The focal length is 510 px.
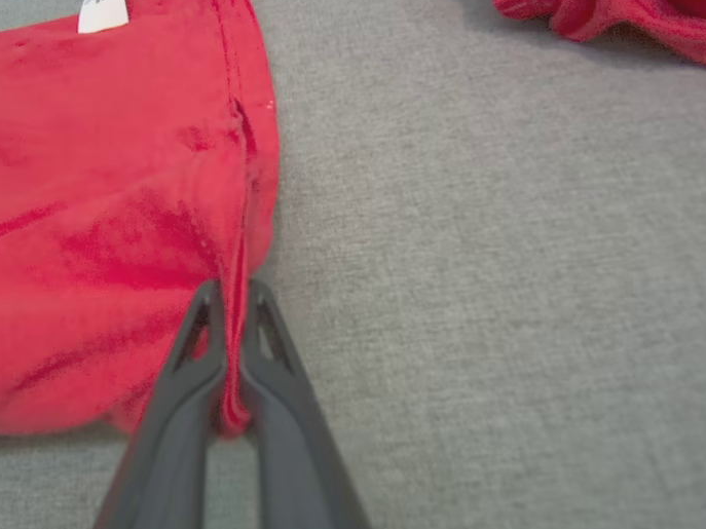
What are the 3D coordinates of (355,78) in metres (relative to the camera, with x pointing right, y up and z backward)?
(0.000, 0.071, -0.196)

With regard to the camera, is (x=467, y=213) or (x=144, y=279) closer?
(x=144, y=279)

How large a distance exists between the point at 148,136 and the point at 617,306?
15.3 centimetres

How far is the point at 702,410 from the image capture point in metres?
0.137

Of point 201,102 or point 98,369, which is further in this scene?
point 201,102

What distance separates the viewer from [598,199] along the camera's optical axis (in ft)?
0.551

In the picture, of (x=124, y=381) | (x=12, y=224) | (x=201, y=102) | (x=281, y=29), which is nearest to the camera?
(x=124, y=381)

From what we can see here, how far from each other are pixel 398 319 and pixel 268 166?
64 mm

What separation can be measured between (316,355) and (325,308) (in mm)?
14

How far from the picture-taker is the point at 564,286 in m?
0.153

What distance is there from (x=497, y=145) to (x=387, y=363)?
3.33 inches

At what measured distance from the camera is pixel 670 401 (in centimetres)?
13.8

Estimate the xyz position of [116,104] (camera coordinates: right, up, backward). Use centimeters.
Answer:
(-9.1, 6.3, -18.2)

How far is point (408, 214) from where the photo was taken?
0.536 feet

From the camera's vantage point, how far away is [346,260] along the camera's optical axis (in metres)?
0.154

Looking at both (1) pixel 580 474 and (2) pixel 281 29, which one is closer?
(1) pixel 580 474

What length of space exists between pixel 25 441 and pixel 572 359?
0.485ft

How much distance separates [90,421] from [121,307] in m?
0.034

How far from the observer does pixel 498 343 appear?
0.470 feet

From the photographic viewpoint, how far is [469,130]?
18.2cm

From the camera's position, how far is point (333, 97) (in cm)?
19.1

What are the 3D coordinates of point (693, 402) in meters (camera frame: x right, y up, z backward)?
(0.080, -0.033, -0.138)

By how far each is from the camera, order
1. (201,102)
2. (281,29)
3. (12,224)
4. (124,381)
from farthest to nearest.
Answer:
1. (281,29)
2. (201,102)
3. (12,224)
4. (124,381)
